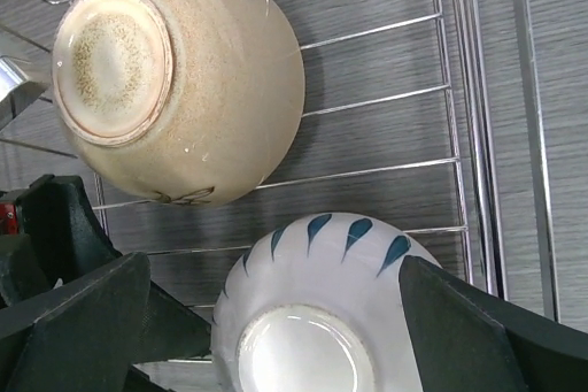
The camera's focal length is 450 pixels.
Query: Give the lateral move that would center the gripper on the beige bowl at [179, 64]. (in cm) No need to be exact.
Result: left by 3
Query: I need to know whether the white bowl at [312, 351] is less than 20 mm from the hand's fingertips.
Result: no
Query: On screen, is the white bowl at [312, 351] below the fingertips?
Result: yes
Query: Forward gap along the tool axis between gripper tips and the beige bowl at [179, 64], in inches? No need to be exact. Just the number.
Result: 2
